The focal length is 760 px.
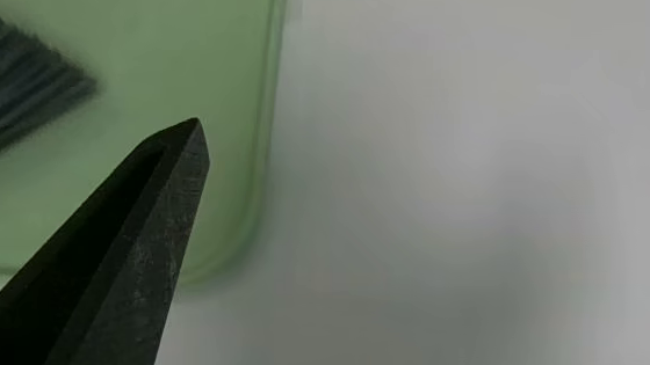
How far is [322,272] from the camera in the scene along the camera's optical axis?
0.269 m

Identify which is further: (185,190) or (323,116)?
(323,116)

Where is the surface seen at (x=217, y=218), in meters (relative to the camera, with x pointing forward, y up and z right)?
(0.282, -0.013, -0.038)

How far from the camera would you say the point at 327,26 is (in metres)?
0.297

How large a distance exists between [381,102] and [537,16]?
68 mm

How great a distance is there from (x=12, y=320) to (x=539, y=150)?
0.212 m

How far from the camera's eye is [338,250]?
0.270 metres

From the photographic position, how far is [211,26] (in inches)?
12.03

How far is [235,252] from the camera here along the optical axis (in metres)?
0.277

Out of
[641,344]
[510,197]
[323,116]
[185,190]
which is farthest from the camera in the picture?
[323,116]

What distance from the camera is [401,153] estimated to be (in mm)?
275

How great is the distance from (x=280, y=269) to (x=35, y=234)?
0.094m

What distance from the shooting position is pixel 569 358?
0.242 metres

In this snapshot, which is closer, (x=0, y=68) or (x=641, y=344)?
(x=641, y=344)

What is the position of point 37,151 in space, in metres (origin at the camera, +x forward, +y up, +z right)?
(0.306, 0.012, -0.108)

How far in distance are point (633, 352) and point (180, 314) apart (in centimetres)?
15.7

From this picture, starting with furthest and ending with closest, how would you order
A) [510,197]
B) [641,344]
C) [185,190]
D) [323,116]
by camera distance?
1. [323,116]
2. [510,197]
3. [641,344]
4. [185,190]

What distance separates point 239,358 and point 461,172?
0.332ft

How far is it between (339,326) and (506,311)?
0.189 ft

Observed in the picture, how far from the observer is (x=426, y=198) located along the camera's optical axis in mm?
268

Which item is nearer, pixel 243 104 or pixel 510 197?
pixel 510 197

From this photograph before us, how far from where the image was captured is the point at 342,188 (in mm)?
276

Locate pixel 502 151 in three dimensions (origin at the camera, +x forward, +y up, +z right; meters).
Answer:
(0.267, 0.011, 0.064)
